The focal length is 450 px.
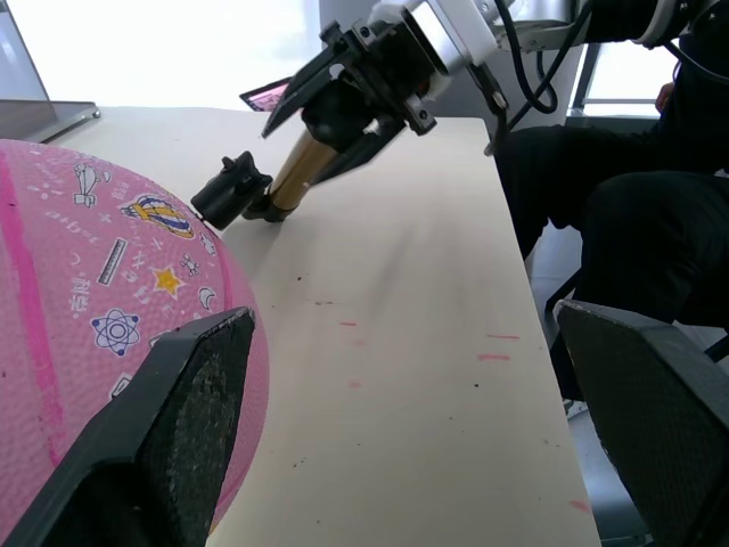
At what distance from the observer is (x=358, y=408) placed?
0.831 ft

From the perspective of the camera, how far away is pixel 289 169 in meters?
0.358

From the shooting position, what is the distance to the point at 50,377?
0.111 meters

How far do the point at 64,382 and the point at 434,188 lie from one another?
412mm

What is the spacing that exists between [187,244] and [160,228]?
11 millimetres

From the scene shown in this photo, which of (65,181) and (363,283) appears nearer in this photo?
(65,181)

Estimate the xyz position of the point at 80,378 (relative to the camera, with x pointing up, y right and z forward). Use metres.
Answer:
(-0.028, -0.074, 0.115)

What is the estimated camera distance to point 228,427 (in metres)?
0.084

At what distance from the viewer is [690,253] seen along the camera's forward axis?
650mm

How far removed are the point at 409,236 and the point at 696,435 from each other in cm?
34.5

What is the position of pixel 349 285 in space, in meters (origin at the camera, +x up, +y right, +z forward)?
(-0.011, -0.013, 0.346)

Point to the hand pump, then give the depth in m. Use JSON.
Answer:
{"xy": [304, 164], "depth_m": 0.343}

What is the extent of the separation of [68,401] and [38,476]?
17 millimetres

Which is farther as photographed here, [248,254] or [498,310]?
[248,254]

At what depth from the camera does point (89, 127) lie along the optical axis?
688mm

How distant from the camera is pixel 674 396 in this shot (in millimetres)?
65

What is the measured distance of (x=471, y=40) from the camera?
0.853ft

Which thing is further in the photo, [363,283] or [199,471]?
[363,283]
